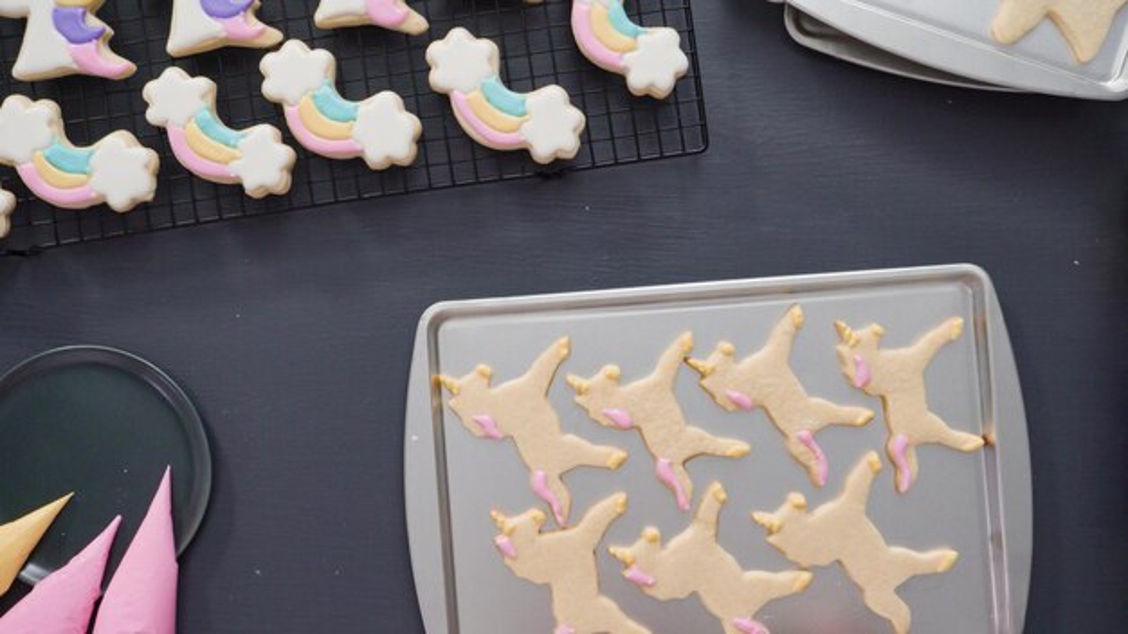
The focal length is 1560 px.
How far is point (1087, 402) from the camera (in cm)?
93.3
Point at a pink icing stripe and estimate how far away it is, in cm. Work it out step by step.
Pixel: (56, 191)
Endpoints: (17, 172), (94, 204)
Size in the image = sqrt((94 - 17)^2 + (204 - 172)^2) = 83 px
True size: about 5.0 cm
Depth = focal length * true size / size in the image = 1560 * 5.0 / 83 = 94.0 cm
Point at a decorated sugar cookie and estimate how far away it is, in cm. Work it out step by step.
Pixel: (528, 425)
Endpoints: (474, 370), (572, 469)
Size in the image = sqrt((572 - 474)^2 + (469 - 370)^2) = 139 px
True size: about 8.2 cm
Depth = focal length * true size / size in the image = 1560 * 8.2 / 139 = 92.0 cm
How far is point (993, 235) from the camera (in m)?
0.936
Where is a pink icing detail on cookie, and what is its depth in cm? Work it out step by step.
Pixel: (482, 125)
Endpoints: (451, 99), (521, 146)
Size in the image = sqrt((521 - 451)^2 + (146 - 99)^2) = 84 px
True size: about 5.0 cm
Depth = focal length * true size / size in the image = 1560 * 5.0 / 84 = 92.9 cm
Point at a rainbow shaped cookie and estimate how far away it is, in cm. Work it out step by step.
Pixel: (500, 103)
Endpoints: (427, 49), (575, 153)
Size in the image = sqrt((575 - 427)^2 + (153 - 49)^2) = 181 px
True size: about 10.6 cm
Depth = focal length * true size / size in the image = 1560 * 10.6 / 181 = 91.4 cm
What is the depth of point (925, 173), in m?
0.939
